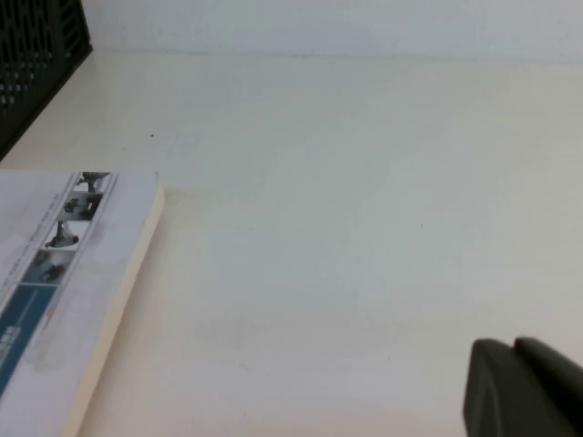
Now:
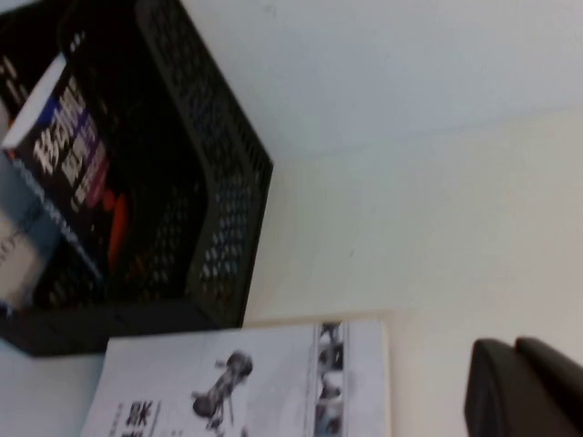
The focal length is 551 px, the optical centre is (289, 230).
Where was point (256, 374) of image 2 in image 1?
out of view
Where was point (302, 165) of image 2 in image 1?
[125, 55]
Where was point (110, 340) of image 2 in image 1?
out of view
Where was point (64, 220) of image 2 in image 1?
out of view
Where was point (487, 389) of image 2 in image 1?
on the gripper
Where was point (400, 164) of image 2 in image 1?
[232, 74]
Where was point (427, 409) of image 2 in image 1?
[183, 271]
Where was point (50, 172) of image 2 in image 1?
out of view
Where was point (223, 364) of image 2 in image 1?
out of view
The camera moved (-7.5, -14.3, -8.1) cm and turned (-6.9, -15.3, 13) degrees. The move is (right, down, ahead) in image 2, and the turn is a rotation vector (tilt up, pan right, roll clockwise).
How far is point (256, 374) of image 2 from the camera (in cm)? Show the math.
In image 1: out of view, so can't triangulate
Depth by eye ≈ 46.9 cm
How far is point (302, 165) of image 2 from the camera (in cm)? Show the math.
In image 1: (125, 55)
Lens distortion: small
Corrected for the turn = (125, 55) rotated by (6.9, 15.3, -13) degrees = (230, 16)
Disparity in y = 16 - 165 = -149 px
Pixels from centre = 16 - 230 = -214 px
Depth = (focal length × move down - pixels from centre × move ahead) / disparity = (551 × (-14.3) - (-214) × (-8.1)) / (-149) = (-7879.3 - 1733.4) / (-149) = -9612.7 / (-149) = 64.5 cm
